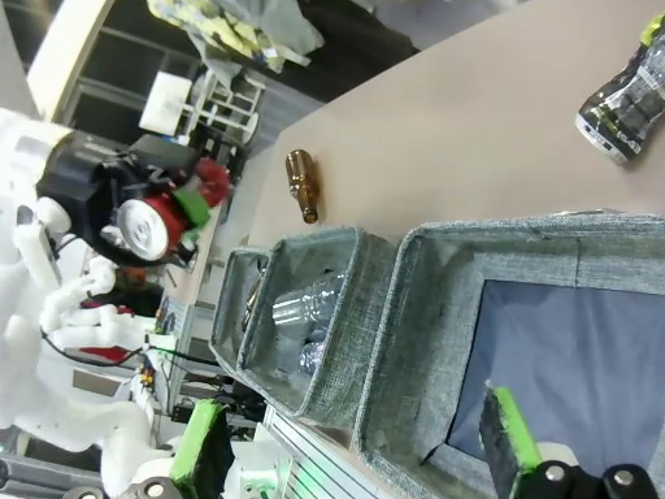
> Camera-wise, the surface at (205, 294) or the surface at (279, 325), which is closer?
The surface at (279, 325)
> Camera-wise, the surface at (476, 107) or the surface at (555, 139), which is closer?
The surface at (555, 139)
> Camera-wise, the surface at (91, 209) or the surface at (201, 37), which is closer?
The surface at (91, 209)
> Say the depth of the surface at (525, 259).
Roughly 38.4 cm
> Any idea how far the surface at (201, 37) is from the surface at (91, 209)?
Roughly 125.6 cm
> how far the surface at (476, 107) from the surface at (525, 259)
Roughly 23.4 cm
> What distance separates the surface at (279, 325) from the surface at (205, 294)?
Roughly 180.7 cm
